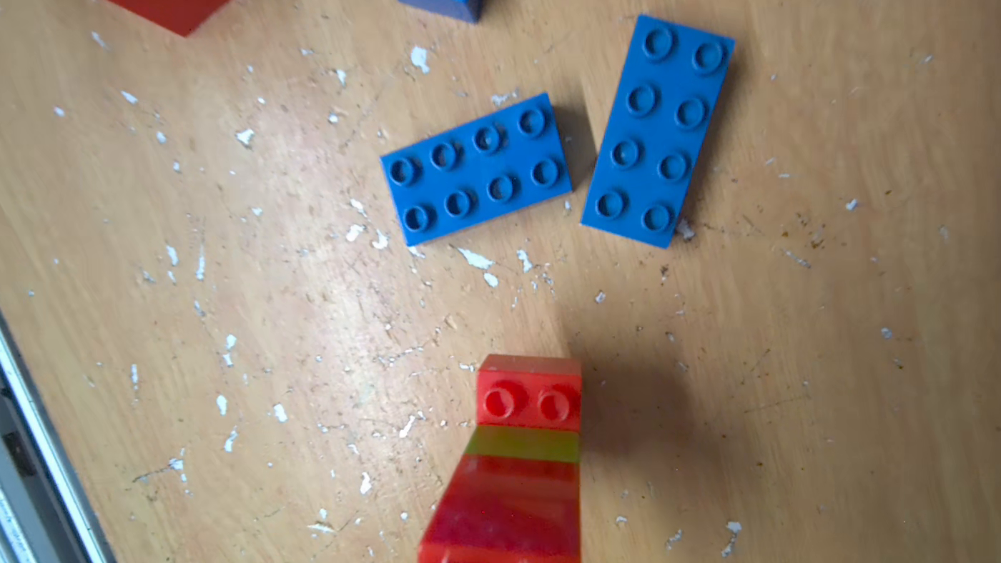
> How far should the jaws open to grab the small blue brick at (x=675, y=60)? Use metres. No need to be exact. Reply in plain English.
It's about 0.03m across.
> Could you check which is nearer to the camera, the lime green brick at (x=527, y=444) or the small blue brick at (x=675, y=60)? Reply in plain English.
The lime green brick is closest.
